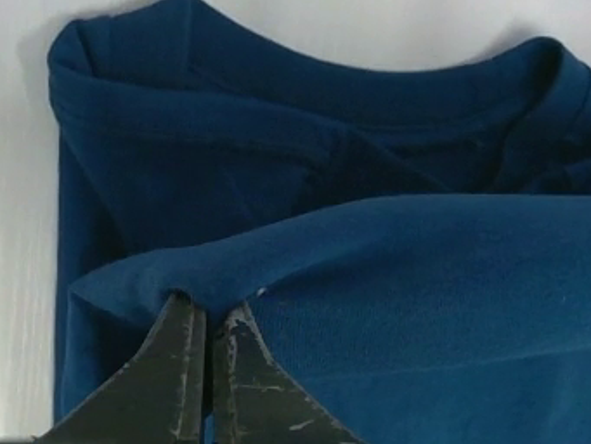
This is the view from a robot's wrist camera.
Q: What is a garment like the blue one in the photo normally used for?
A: Wearing on the upper body
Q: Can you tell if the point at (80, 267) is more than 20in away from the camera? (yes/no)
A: No
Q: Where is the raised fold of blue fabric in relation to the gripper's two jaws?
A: The edge of the fold is at the tips of the gripper's jaws.
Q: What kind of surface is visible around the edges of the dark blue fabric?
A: A pale, off-white surface
